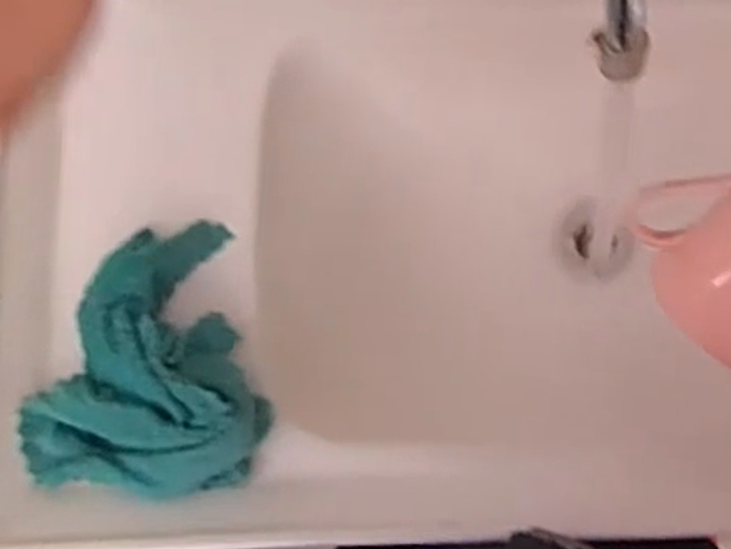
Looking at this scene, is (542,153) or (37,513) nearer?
(37,513)

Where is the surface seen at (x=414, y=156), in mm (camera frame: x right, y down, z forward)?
(38, -91, 739)

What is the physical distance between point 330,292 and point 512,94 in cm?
20.7

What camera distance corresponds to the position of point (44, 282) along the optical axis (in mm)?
644

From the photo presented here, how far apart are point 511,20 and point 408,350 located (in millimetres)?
268

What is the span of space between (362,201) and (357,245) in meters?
0.034

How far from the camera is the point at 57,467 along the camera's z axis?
0.620m

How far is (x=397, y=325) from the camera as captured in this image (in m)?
0.755

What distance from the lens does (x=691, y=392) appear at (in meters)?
0.703

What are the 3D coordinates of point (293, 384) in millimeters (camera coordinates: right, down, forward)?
(-51, 82, 743)

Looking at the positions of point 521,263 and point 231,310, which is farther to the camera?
point 521,263

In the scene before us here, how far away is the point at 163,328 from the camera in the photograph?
610 millimetres

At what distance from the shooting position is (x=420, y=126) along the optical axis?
0.733 metres

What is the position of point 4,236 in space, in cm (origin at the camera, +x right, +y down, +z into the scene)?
(-22.1, -2.5, 64.1)

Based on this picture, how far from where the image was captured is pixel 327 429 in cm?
74.7

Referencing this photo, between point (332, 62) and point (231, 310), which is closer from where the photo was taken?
point (231, 310)

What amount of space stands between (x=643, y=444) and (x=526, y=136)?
0.839 feet

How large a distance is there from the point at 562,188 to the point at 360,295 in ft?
0.586

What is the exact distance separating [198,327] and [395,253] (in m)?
0.188

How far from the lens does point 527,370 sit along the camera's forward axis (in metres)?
0.752

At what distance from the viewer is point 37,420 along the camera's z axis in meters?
0.624
